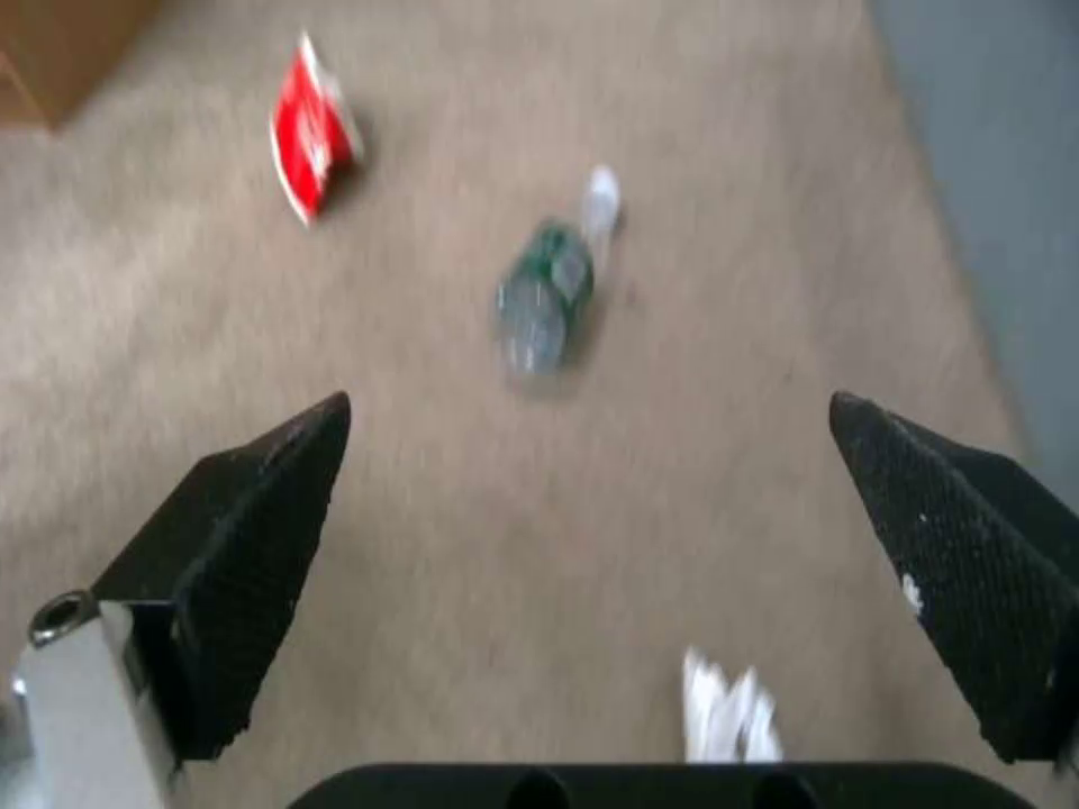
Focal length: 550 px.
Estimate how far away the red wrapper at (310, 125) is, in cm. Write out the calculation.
Physical span ≈ 8.0 cm
Edge pixels: (272, 142), (348, 110)
Span in the image = √((348 - 272)² + (142 - 110)²) = 82 px
Distance from the camera = focal length × physical span / span in the image = 550 × 8.0 / 82 = 53.7 cm
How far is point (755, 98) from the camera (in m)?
0.56
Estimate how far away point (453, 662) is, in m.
0.32
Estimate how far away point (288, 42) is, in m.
0.72
